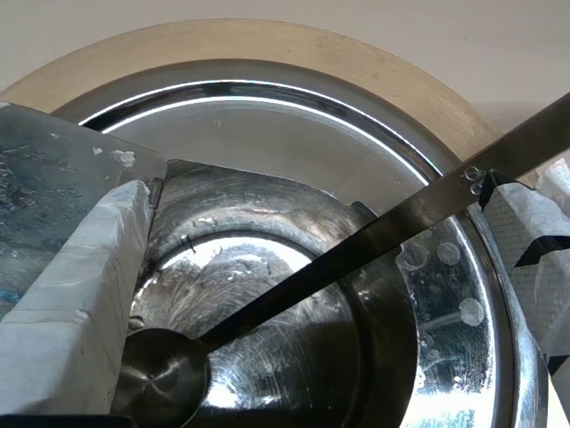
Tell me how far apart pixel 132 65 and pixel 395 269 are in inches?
5.56

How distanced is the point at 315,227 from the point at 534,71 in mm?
139

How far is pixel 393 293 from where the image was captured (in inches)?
7.31

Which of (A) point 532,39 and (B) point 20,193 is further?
(A) point 532,39

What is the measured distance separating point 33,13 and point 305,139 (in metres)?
0.142

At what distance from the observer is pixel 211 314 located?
7.04 inches

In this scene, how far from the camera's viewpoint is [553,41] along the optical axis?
0.757 ft

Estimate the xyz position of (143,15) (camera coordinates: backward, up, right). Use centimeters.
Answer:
(-21.9, 9.5, -6.8)

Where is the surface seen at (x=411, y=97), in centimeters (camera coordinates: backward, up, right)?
(-20.9, 5.3, 5.7)

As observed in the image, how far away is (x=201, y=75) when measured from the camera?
0.200 m

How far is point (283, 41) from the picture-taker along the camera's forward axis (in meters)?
0.210

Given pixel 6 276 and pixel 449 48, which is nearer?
pixel 6 276

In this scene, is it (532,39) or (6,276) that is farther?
(532,39)

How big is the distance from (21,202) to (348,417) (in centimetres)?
14.5

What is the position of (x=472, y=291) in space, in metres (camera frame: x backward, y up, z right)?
(-0.185, -0.031, 0.075)

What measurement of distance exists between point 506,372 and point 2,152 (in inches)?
8.15

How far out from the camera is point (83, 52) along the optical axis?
0.647ft

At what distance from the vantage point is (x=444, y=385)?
0.175 metres

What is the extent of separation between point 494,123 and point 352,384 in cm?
13.5

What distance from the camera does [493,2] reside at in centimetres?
23.3

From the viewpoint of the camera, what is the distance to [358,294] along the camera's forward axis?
7.37 inches
